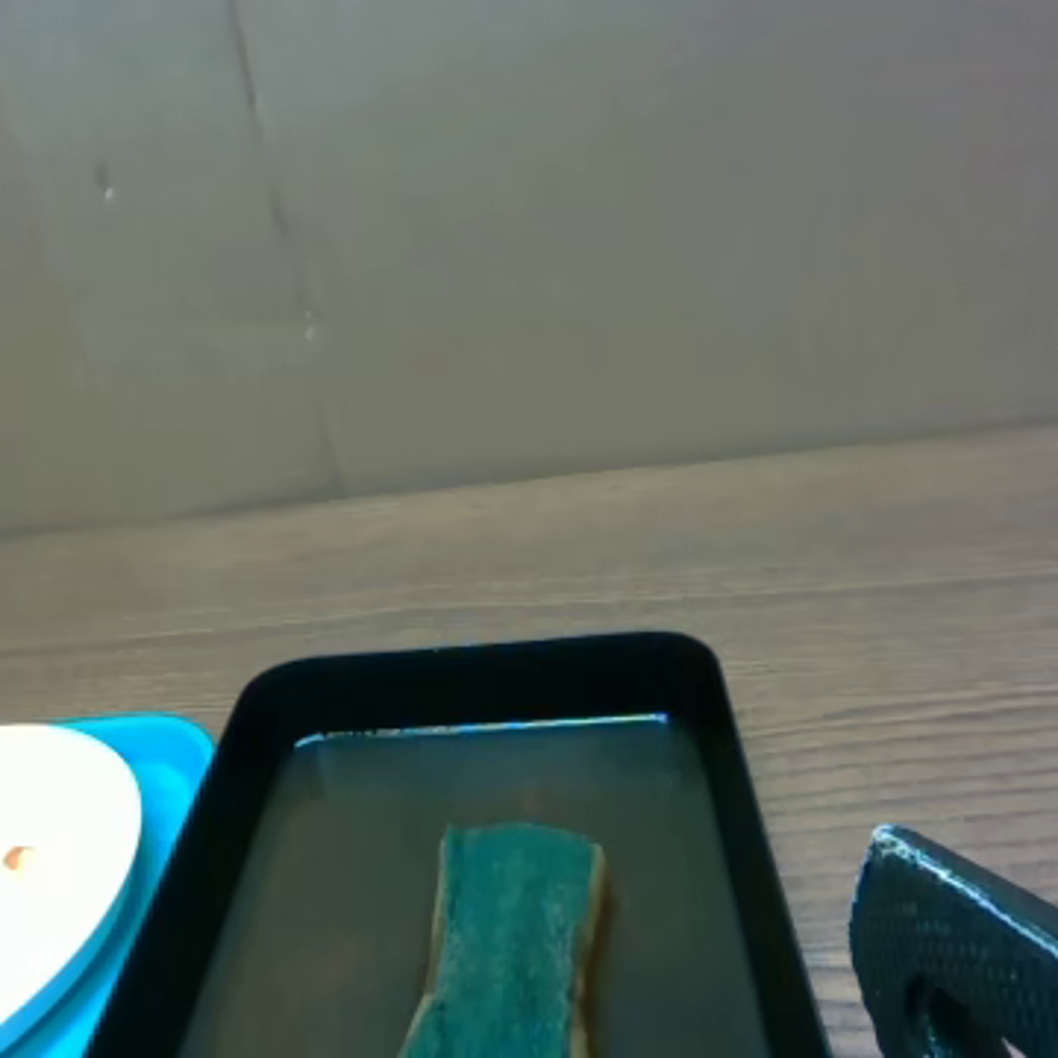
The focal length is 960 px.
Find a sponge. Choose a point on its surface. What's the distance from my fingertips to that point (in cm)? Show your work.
Where the fingertips would meet: pixel (389, 875), depth ≈ 9.5 cm
Sponge: pixel (521, 871), depth ≈ 29.2 cm
Forward = object depth - fingertip depth = 29.2 - 9.5 = 19.7 cm
Right of the fingertips ≈ 4.0 cm
Down from the fingertips ≈ 7.1 cm
Straight-line distance = √(forward² + right² + down²) = √(19.7² + 4.0² + 7.1²) = 21.3 cm
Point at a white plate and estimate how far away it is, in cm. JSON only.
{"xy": [24, 789], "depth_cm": 40.2}
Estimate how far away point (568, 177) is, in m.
0.539
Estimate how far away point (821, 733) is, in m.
0.366
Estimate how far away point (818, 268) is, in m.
0.545
